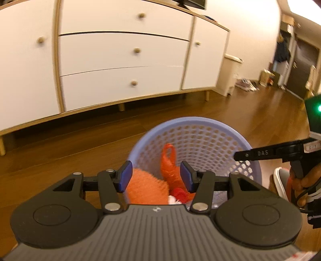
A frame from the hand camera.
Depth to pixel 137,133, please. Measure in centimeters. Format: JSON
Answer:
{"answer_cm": 65.8}
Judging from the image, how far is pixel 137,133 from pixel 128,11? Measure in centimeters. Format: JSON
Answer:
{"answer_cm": 51.0}
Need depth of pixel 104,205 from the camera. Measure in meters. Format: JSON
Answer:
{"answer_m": 0.060}
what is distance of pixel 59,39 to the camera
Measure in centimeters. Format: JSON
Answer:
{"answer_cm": 33.8}
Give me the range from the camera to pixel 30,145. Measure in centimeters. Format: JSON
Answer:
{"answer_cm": 47.9}
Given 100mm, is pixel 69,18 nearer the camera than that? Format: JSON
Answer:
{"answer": false}
